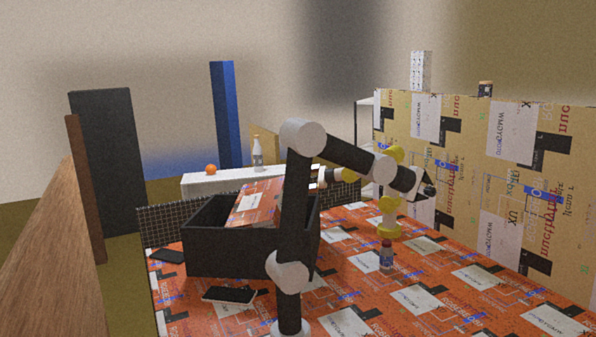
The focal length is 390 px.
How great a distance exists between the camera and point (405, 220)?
5.098 feet

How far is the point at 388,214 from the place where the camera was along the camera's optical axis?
139.8 cm

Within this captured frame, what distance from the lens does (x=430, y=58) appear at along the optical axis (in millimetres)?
2289

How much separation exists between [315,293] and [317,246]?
0.747ft

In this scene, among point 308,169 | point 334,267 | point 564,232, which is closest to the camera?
point 308,169

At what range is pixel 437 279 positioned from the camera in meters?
1.15

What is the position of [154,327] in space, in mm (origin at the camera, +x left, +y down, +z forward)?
(880, 980, 2377)

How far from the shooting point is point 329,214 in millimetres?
1650

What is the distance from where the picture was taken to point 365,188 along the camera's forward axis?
2.74 metres

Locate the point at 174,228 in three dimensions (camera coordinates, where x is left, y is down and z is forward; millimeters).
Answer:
(506, 247, 1585)

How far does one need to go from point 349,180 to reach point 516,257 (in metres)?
0.61

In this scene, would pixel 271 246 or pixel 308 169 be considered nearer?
pixel 308 169

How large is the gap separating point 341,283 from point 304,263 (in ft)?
0.41

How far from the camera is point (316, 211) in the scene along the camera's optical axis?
1.30m

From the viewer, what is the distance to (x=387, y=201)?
1.37m

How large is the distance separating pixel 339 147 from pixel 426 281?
56.3 cm

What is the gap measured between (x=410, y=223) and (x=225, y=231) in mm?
758

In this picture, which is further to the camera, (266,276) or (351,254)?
(351,254)

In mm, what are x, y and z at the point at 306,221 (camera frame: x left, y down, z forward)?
(-32, 196, 1427)

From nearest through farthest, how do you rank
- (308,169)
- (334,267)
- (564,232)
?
(308,169), (564,232), (334,267)

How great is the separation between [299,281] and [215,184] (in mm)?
1749

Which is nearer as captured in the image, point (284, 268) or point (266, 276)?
point (284, 268)

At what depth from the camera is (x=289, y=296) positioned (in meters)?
0.86
